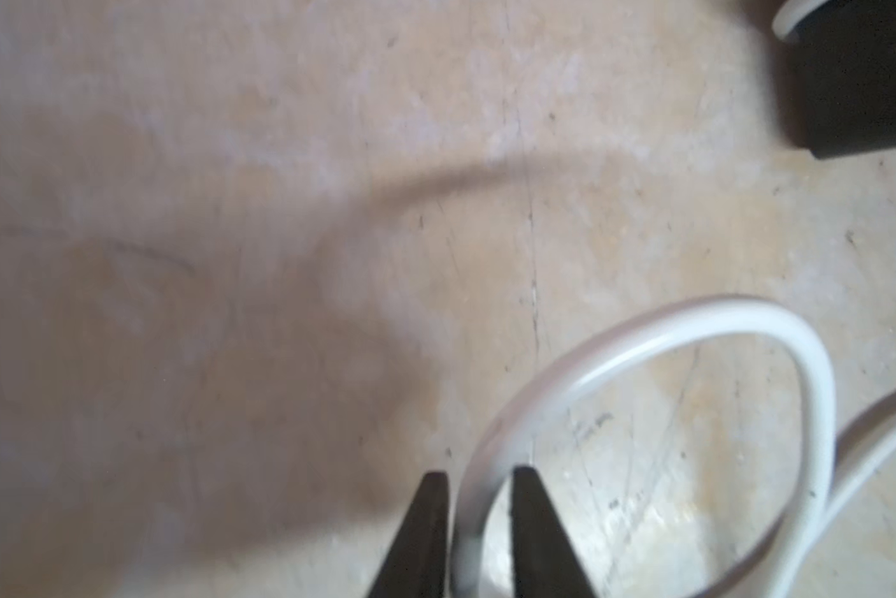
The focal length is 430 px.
From the current fingertip position, the black power strip @ 892,49 is reached by moving 0.132 meters right, 0.079 meters up and 0.086 meters forward.
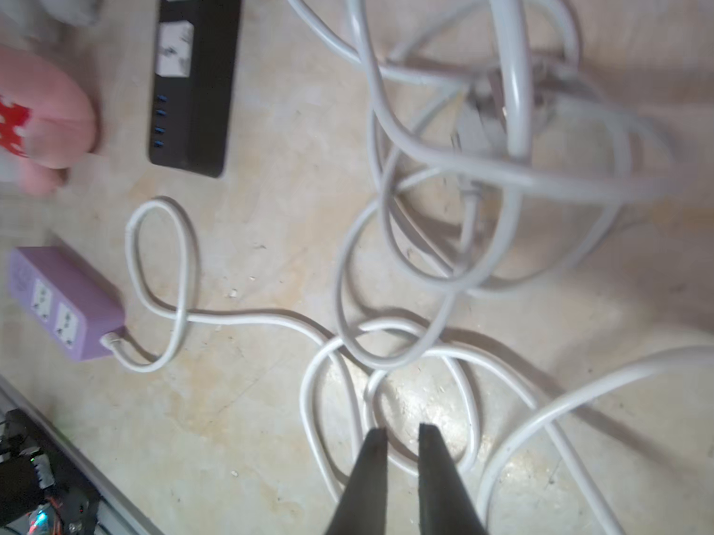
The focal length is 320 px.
From the current fingertip position, the pink plush is reached by moving 0.328 meters left, 0.108 meters up and 0.251 meters forward.
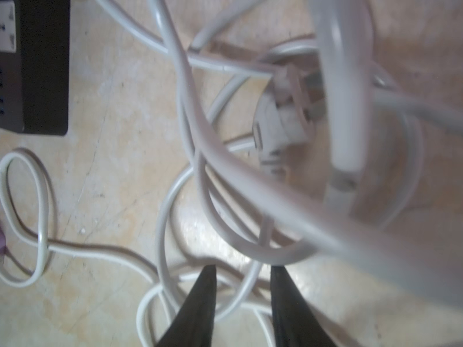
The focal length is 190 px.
From the current fingertip position, the black power strip is reached by moving 0.167 meters left, 0.115 meters up and 0.118 meters forward.
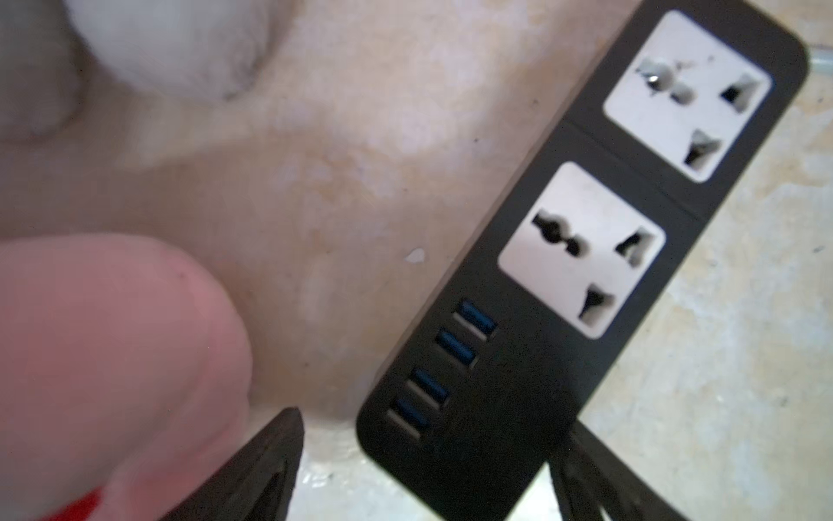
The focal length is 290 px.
From the current fingertip position, the black power strip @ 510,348 is reached by moving 0.024 meters right, 0.031 meters up and 0.001 meters back.
